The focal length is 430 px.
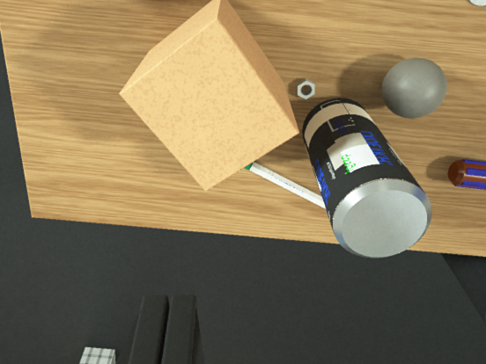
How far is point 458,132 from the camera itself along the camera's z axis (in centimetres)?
35.8

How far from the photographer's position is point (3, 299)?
1.385 m

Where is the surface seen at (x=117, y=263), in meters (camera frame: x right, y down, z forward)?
(-0.390, 0.255, 1.312)

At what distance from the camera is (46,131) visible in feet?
1.147

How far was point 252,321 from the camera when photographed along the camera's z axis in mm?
1446

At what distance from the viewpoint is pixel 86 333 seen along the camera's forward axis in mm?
1472

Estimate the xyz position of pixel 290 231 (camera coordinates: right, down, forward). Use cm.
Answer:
(4.5, 4.7, 40.6)

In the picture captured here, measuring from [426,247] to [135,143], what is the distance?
0.288 meters

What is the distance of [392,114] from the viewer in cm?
34.9

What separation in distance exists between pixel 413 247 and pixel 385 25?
211 millimetres

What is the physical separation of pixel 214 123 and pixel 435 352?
1.584 meters

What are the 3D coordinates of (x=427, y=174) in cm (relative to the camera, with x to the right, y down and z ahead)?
(15.7, -0.6, 37.7)

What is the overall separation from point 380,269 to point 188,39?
124.8 cm

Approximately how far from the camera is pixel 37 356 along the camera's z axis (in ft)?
5.028

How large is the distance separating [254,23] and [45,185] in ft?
0.753

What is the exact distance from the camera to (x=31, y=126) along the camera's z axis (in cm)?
34.7

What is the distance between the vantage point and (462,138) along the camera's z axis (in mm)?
360
